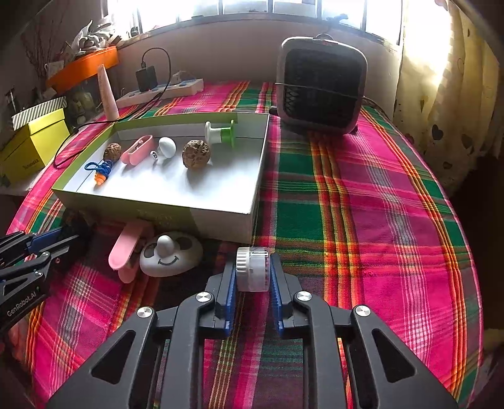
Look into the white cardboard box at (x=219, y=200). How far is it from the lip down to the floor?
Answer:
35 mm.
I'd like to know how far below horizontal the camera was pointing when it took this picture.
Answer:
49 degrees.
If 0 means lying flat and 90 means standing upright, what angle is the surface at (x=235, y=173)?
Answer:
1 degree.
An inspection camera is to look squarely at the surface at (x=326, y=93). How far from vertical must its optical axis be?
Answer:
85 degrees.
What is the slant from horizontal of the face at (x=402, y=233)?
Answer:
0 degrees.
